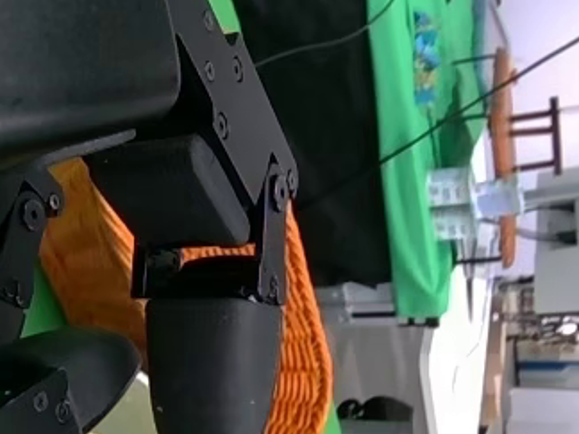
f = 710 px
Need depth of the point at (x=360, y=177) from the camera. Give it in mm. approx. 1004 mm
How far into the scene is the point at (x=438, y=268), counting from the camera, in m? approx. 1.070 m
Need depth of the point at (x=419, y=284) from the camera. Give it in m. approx. 1.051 m
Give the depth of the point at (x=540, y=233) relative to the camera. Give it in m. approx. 1.584 m
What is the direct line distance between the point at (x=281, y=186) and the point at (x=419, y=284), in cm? approx. 93.7 cm
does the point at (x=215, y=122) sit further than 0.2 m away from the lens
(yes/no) no
